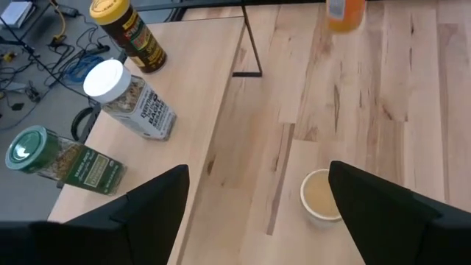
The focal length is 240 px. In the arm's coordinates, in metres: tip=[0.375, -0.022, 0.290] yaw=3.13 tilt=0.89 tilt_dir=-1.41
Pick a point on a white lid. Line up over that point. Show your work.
White lid: at (107, 82)
Spot straight below the gripper: (284, 242)
Offset right in the picture ~ -0.146 m
Offset up in the picture ~ 0.119 m
Picture right, in the arm's axes = (cos(yaw), sin(yaw)) = (cos(3.13), sin(3.13)) = (-1.000, 0.012)
Picture up, in the arm's axes = (-sin(yaw), cos(yaw)) = (-0.012, -1.000)
Move = offset right * picture right + offset up * picture up = -0.146 * (-1.000, 0.012) + 0.119 * (-0.012, -1.000) = (0.145, -0.121) m
Goal = tip + move = (0.375, -0.022) + (0.145, -0.121) = (0.520, -0.143) m
Length of the move = sqrt(0.145**2 + (-0.121)**2) = 0.189 m
Lined up before moving (within 0.02 m)? 0.189 >= 0.02, so no
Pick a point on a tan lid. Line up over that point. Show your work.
Tan lid: at (108, 10)
Spot straight below the gripper: (284, 242)
Offset right in the picture ~ -0.176 m
Offset up in the picture ~ 0.233 m
Picture right, in the arm's axes = (cos(yaw), sin(yaw)) = (cos(3.13), sin(3.13)) = (-1.000, 0.012)
Picture up, in the arm's axes = (-sin(yaw), cos(yaw)) = (-0.012, -1.000)
Move = offset right * picture right + offset up * picture up = -0.176 * (-1.000, 0.012) + 0.233 * (-0.012, -1.000) = (0.173, -0.235) m
Goal = tip + move = (0.375, -0.022) + (0.173, -0.235) = (0.548, -0.257) m
Length of the move = sqrt(0.173**2 + (-0.235)**2) = 0.292 m
Lined up before moving (within 0.02 m)? 0.292 >= 0.02, so no
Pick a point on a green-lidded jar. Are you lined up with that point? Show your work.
Green-lidded jar: at (43, 154)
Spot straight below the gripper: (284, 242)
Offset right in the picture ~ -0.200 m
Offset up in the picture ~ 0.053 m
Picture right, in the arm's axes = (cos(yaw), sin(yaw)) = (cos(3.13), sin(3.13)) = (-1.000, 0.012)
Picture up, in the arm's axes = (-sin(yaw), cos(yaw)) = (-0.012, -1.000)
Move = offset right * picture right + offset up * picture up = -0.200 * (-1.000, 0.012) + 0.053 * (-0.012, -1.000) = (0.199, -0.055) m
Goal = tip + move = (0.375, -0.022) + (0.199, -0.055) = (0.574, -0.077) m
Length of the move = sqrt(0.199**2 + (-0.055)**2) = 0.206 m
Lined up (within 0.02 m)? 0.206 >= 0.02, so no
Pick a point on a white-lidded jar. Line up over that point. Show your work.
White-lidded jar: at (129, 100)
Spot straight below the gripper: (284, 242)
Offset right in the picture ~ -0.136 m
Offset up in the picture ~ 0.113 m
Picture right, in the arm's axes = (cos(yaw), sin(yaw)) = (cos(3.13), sin(3.13)) = (-1.000, 0.012)
Picture up, in the arm's axes = (-sin(yaw), cos(yaw)) = (-0.012, -1.000)
Move = offset right * picture right + offset up * picture up = -0.136 * (-1.000, 0.012) + 0.113 * (-0.012, -1.000) = (0.135, -0.115) m
Goal = tip + move = (0.375, -0.022) + (0.135, -0.115) = (0.510, -0.137) m
Length of the move = sqrt(0.135**2 + (-0.115)**2) = 0.177 m
Lined up before moving (within 0.02 m)? 0.177 >= 0.02, so no
